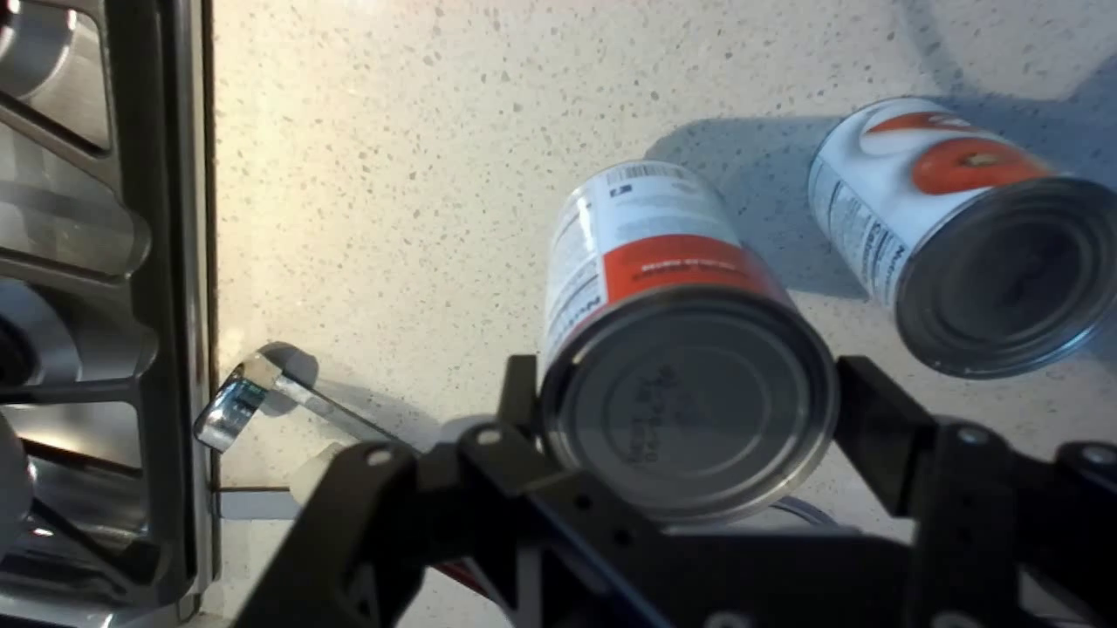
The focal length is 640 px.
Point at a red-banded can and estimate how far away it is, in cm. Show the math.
Location: (971, 234)
Opposite edges: (907, 347), (1009, 142)
Size in the image = √((1009 − 907)² + (347 − 142)²) = 229 px
Actual size ≈ 7.7 cm
Distance = focal length × actual size ÷ size in the image = 640 × 7.7 ÷ 229 = 21.5 cm
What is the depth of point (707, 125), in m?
0.293
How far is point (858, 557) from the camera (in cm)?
9.0
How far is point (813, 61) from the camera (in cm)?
27.7
